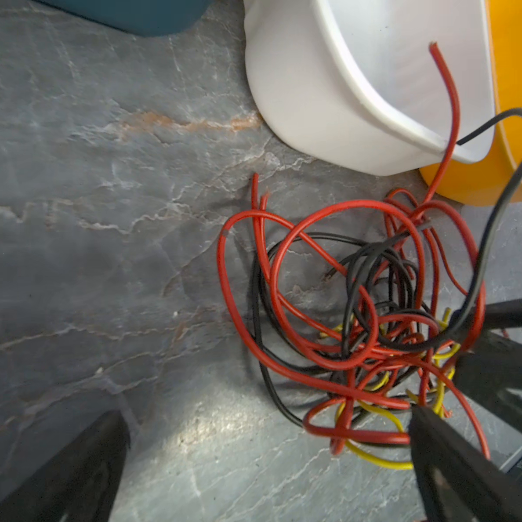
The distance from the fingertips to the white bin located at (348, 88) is 0.12 m.
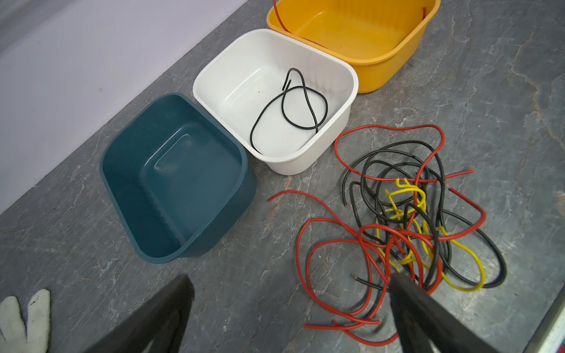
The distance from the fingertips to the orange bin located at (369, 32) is 0.42 m.
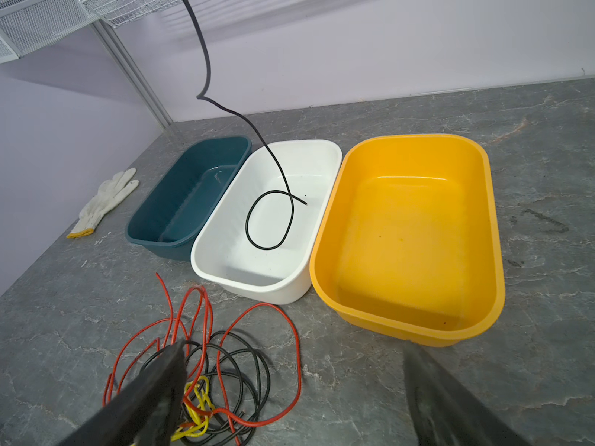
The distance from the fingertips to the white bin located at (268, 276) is 0.25 m.
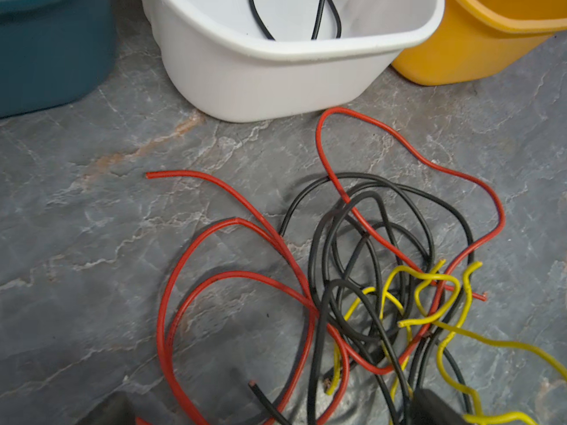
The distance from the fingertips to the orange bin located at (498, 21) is 0.24 m.
